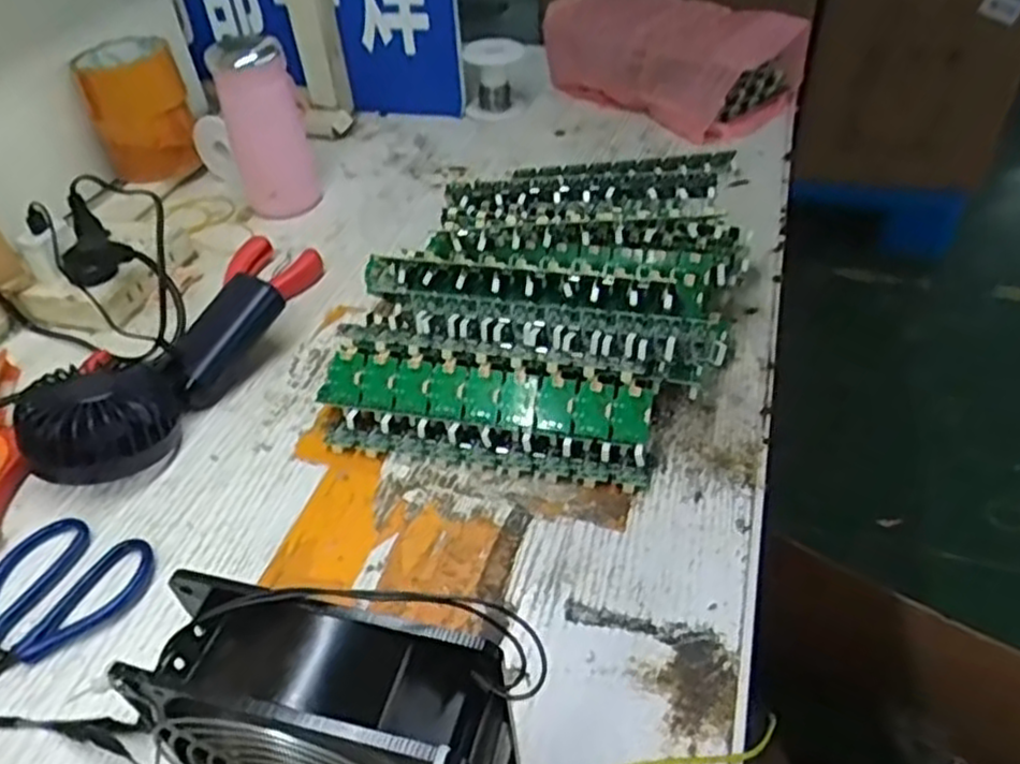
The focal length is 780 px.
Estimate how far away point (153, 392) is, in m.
0.480
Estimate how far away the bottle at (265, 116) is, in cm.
68.5
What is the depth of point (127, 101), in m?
0.693
